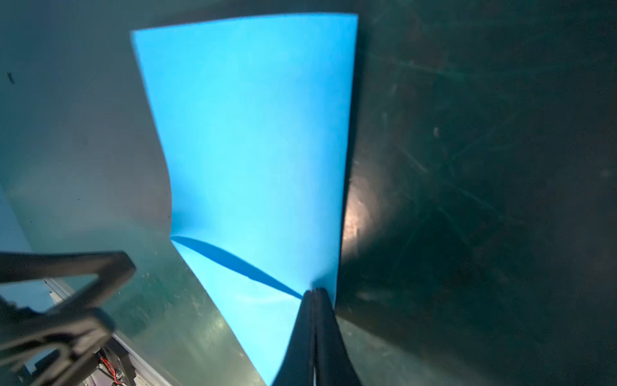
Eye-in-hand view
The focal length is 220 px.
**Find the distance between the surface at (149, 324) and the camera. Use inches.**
About 9.1 in.

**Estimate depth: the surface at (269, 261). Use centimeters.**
About 10.2 cm.

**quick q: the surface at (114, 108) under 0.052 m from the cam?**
No.

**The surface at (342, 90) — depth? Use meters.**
About 0.064 m.

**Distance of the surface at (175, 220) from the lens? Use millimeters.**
About 131 mm.

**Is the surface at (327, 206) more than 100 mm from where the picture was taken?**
No.

